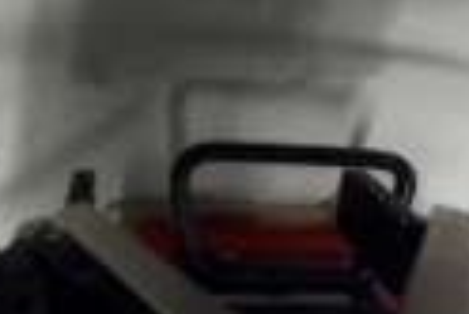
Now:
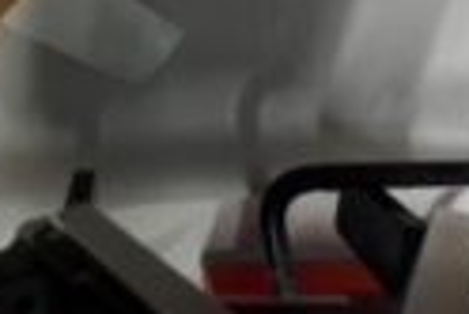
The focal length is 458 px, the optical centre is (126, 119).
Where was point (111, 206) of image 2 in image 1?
[65, 81]
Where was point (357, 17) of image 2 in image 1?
out of view
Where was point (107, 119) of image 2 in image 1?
out of view
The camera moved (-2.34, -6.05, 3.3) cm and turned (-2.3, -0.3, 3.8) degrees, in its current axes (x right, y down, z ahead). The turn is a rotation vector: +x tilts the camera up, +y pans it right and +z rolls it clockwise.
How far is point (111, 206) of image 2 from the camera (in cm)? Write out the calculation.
In image 1: (65, 81)
Lens distortion: small
With the camera's turn undone = (65, 81) rotated by (2.3, 0.3, -3.8) degrees = (64, 67)
Shift in y = 67 - 206 = -139 px
Pixels from centre = 67 - 119 = -52 px
Depth = (focal length * move down - pixels from centre * move ahead) / shift = (458 * (-6.05) - (-52) * 3.3) / (-139) = (-2770.9 - (-171.6)) / (-139) = -2599.3 / (-139) = 18.7 cm
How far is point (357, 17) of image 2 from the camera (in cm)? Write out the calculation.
In image 1: out of view, so can't triangulate
Estimated depth: about 16.0 cm
